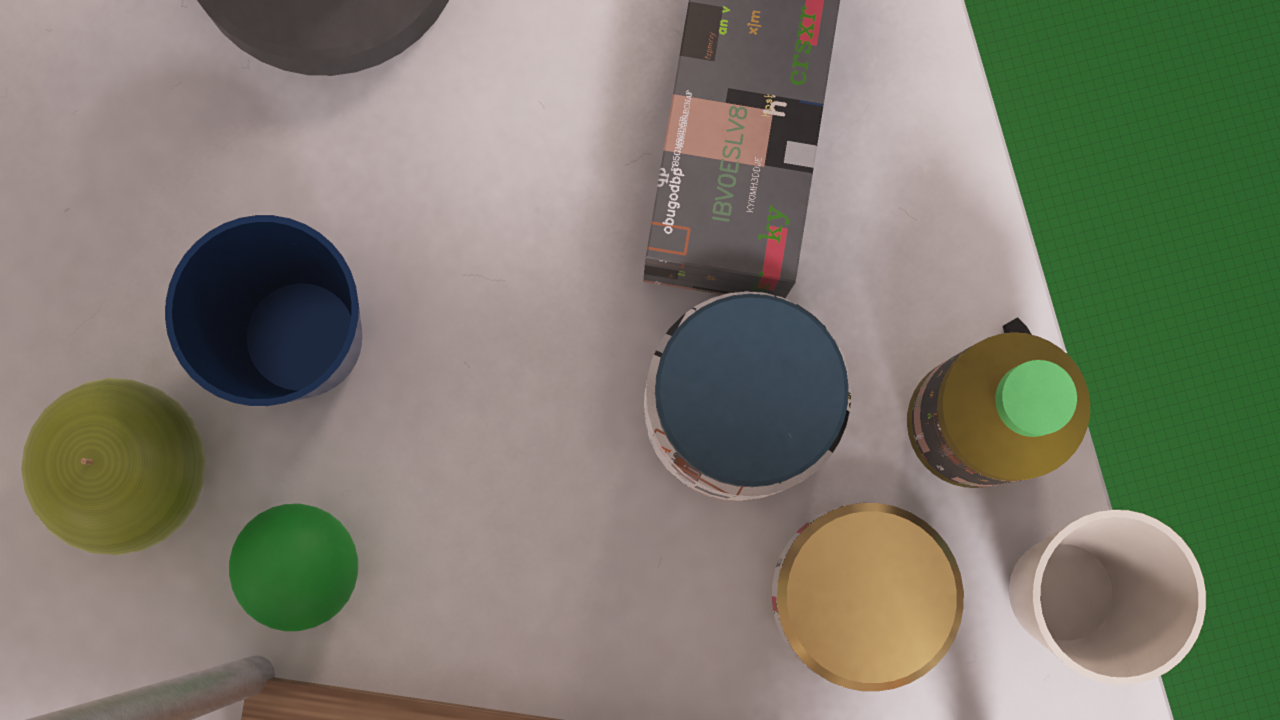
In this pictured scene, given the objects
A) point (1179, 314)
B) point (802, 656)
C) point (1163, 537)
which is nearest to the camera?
point (1163, 537)

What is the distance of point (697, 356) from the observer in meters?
0.738

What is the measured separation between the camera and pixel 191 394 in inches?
32.73

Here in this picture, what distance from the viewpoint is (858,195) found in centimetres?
84.6

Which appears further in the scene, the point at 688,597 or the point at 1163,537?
the point at 688,597

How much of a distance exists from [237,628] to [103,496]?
10.2cm

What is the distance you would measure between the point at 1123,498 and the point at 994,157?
0.668 metres

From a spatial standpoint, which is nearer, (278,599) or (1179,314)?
(278,599)

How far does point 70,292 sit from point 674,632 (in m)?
0.330

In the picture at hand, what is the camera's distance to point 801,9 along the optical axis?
78.4 cm

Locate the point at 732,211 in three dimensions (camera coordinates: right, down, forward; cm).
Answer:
(4.1, -6.6, 77.3)

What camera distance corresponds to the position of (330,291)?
0.833 m

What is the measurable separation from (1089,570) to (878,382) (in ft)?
0.433

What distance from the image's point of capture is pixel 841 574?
0.791 meters

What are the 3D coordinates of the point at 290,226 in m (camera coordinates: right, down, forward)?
(-0.149, -0.057, 0.745)

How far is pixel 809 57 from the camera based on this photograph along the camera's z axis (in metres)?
0.781

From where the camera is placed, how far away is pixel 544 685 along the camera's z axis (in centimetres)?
81.9
